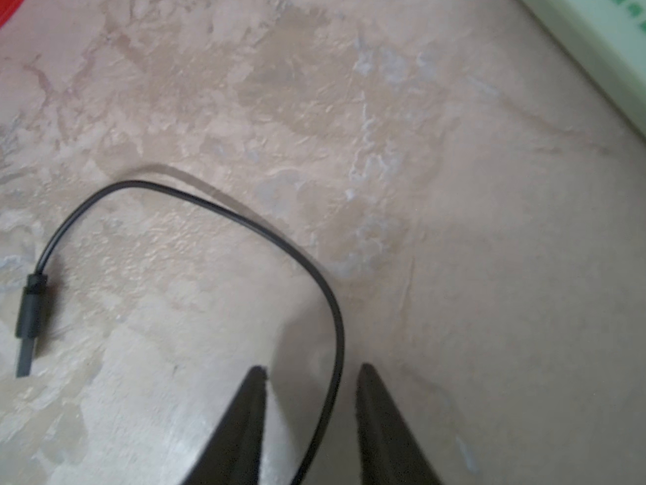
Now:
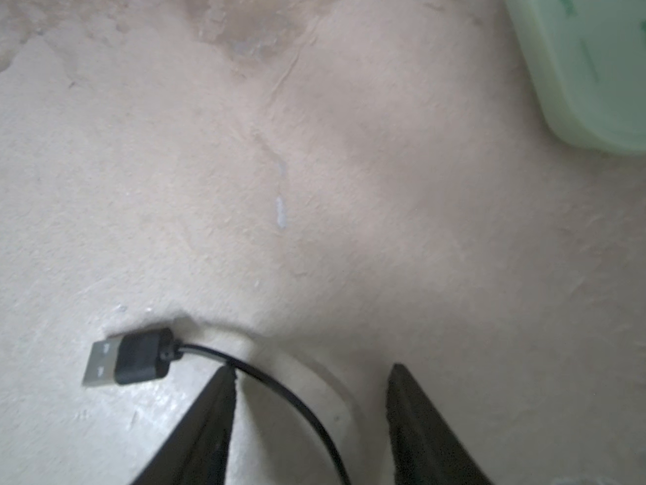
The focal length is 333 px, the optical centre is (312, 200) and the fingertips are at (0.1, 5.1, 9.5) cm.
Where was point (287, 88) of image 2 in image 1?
[416, 299]
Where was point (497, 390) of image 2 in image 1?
out of view
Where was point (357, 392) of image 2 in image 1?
out of view
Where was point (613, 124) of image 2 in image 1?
out of view
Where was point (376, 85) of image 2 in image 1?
[518, 264]
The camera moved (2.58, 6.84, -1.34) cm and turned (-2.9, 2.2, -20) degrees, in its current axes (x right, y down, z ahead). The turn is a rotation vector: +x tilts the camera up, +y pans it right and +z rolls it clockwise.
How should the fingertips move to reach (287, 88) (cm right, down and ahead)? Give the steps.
Match in image 1: (416, 299)
Lens distortion: small
Without the rotation = (416, 299) rotated by (2.9, -2.2, 20) degrees = (365, 307)
Shift in y = 307 - 88 = 219 px
Pixels from centre = 307 - 200 = 107 px
Depth = (focal length * move down - pixels from centre * move ahead) / shift = (333 * 6.84 - 107 * (-1.34)) / 219 = (2277.72 - (-143.38)) / 219 = 2421.1 / 219 = 11.1 cm
Right of the camera ~ -0.8 cm
Down from the camera ~ -3.5 cm
From the fingertips = (right, down, depth) - fingertips = (-0.8, -3.5, 11.1) - (0.1, 5.1, 9.5) = (-0.9, -8.6, 1.6) cm
Between the fingers? no
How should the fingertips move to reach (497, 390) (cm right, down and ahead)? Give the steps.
Match in image 1: out of view, so can't triangulate
Depth ~ 9.9 cm
Right of the camera ~ 5.5 cm
Down from the camera ~ 5.3 cm
From the fingertips = (right, down, depth) - fingertips = (5.5, 5.3, 9.9) - (0.1, 5.1, 9.5) = (5.4, 0.2, 0.4) cm
Between the fingers? no
